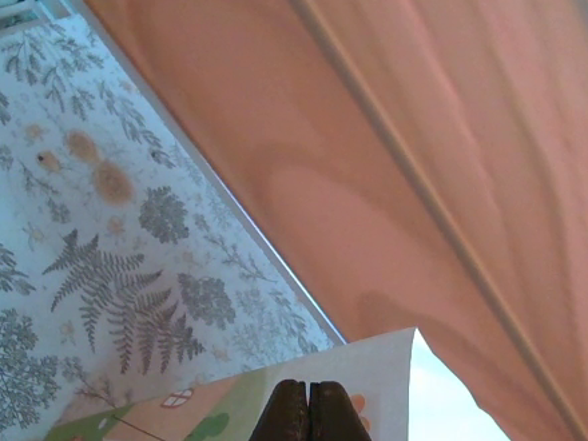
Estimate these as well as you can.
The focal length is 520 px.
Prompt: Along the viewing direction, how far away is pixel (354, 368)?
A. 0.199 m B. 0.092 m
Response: A

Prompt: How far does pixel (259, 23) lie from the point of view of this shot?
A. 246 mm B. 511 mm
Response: B

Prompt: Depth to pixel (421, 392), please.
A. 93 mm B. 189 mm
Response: B

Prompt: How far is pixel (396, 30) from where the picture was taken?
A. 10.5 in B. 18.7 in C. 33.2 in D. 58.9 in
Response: B

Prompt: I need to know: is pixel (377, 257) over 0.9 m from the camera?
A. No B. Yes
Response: A

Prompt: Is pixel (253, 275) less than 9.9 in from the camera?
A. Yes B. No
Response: B

